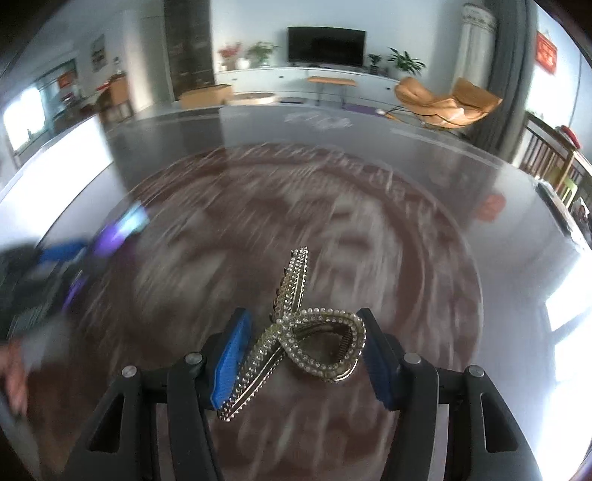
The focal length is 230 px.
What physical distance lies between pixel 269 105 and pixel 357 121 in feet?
0.613

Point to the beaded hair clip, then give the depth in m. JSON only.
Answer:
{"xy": [300, 338], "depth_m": 0.109}

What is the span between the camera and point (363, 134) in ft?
0.992

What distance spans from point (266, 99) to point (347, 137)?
7.751 ft

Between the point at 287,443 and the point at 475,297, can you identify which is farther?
the point at 475,297

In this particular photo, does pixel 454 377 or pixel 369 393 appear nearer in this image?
pixel 454 377

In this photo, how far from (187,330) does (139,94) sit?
4.556 metres

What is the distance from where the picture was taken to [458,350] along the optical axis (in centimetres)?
10.1

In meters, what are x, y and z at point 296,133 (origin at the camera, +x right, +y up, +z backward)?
(-0.001, 0.146, -0.293)

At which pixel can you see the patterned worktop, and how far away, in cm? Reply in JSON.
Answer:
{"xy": [372, 237], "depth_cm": 16.2}

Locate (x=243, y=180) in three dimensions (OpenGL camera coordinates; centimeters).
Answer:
(-5.0, 5.7, -21.1)

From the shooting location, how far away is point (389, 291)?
13.1 cm

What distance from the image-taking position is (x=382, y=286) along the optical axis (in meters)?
0.134

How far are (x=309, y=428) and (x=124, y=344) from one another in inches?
4.64

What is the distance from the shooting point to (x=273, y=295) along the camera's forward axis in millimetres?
131

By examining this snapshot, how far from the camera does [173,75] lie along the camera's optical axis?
7.927 feet

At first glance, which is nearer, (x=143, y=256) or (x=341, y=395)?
(x=341, y=395)

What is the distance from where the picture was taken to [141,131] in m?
0.383

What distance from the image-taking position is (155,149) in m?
0.294
